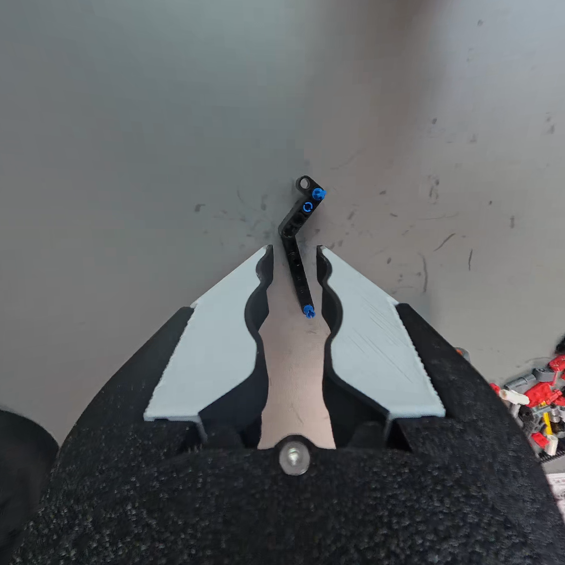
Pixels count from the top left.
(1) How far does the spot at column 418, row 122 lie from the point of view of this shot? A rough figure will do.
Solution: 6 in
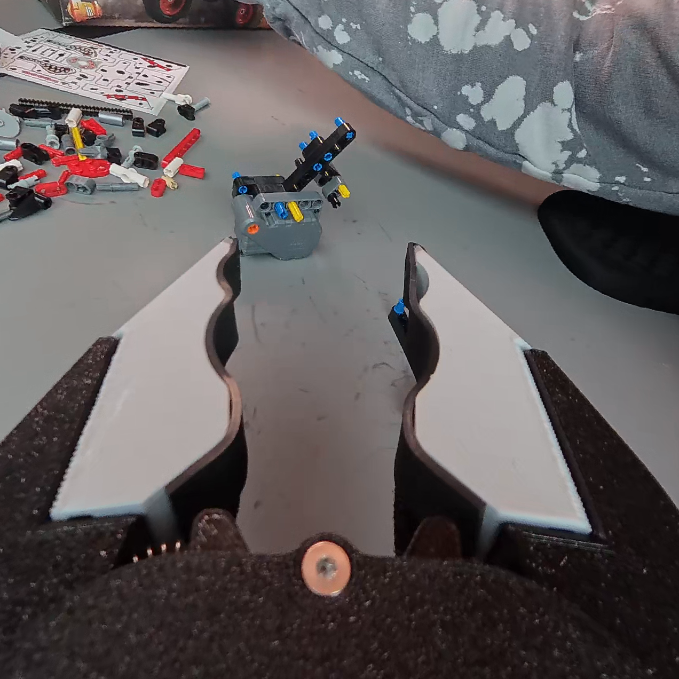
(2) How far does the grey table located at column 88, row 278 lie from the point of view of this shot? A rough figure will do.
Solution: 8 in
